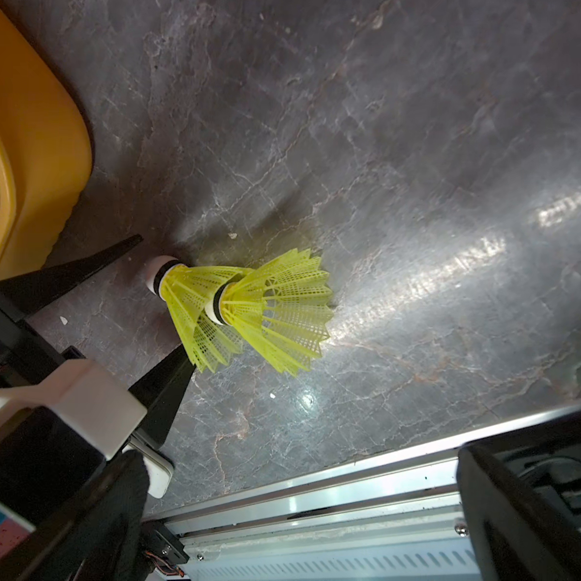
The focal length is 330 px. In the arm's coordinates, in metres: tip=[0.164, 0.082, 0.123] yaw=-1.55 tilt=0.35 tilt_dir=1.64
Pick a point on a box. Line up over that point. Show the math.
Box: at (43, 126)
Where the gripper would land: (371, 284)
Error right in the image ≈ -0.177 m
Error up in the image ≈ 0.078 m
Image right, in the arm's axes = (cos(yaw), sin(yaw)) = (cos(-1.55), sin(-1.55)) = (0.021, -1.000)
Image up, in the arm's axes = (-sin(yaw), cos(yaw)) = (1.000, 0.021)
Move = error right * image right + error up * image up = -0.177 * (0.021, -1.000) + 0.078 * (1.000, 0.021) = (0.074, 0.179) m
New position = tip + move = (0.164, 0.082) + (0.074, 0.179) = (0.238, 0.261) m
Distance to move = sqrt(0.074^2 + 0.179^2) = 0.194 m
Lined up before the move (within 0.02 m)? 0.194 >= 0.02, so no
